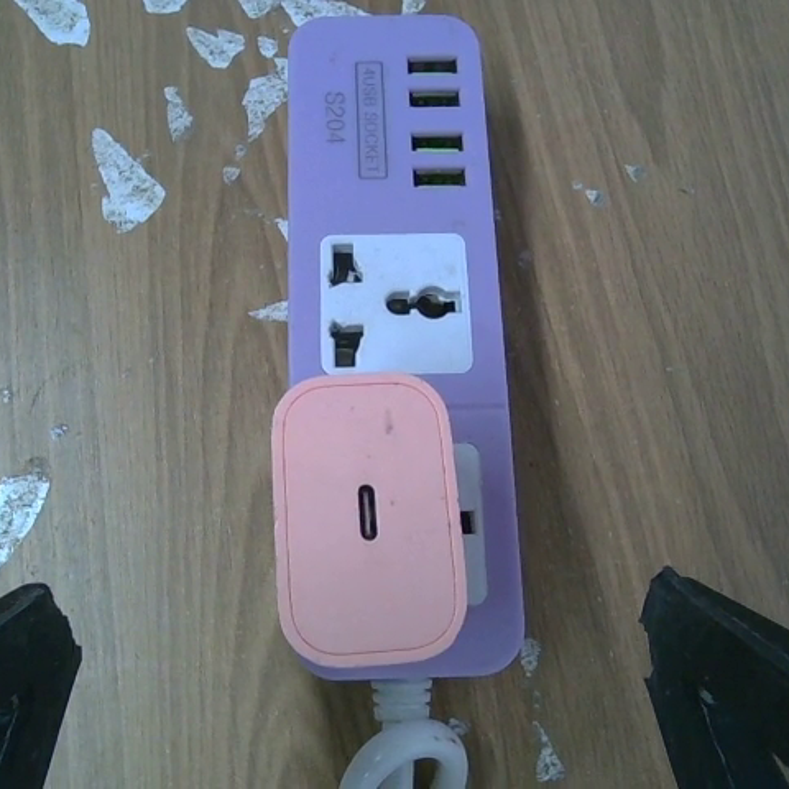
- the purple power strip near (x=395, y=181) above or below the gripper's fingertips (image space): above
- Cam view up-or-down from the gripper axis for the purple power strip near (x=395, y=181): up
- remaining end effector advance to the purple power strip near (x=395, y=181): 9 centimeters
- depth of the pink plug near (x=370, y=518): 10 centimeters
